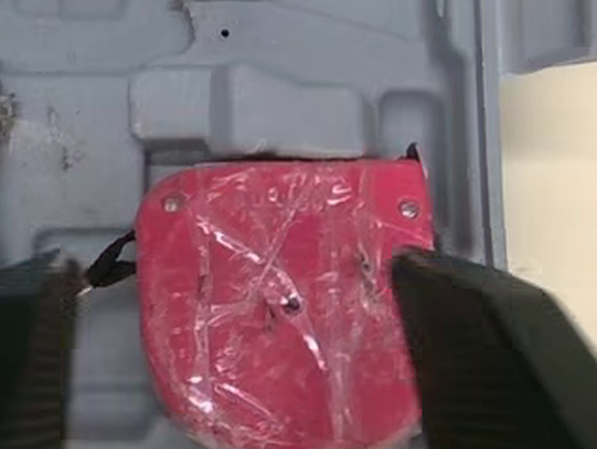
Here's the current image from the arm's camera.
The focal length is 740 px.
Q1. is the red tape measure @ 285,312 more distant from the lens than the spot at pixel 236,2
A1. No.

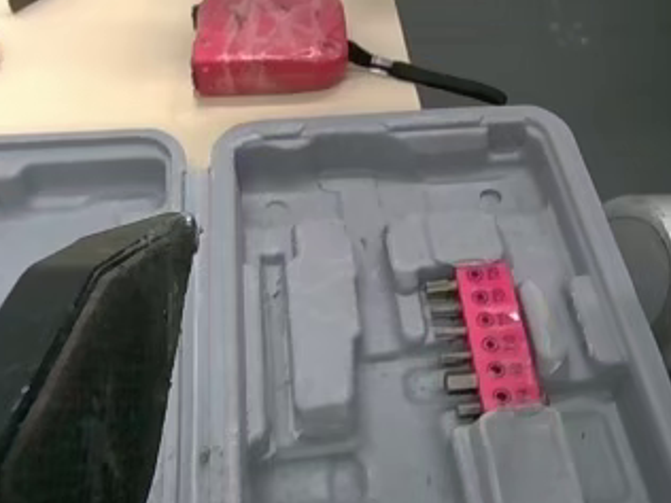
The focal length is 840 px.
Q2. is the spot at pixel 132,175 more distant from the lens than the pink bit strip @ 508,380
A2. Yes.

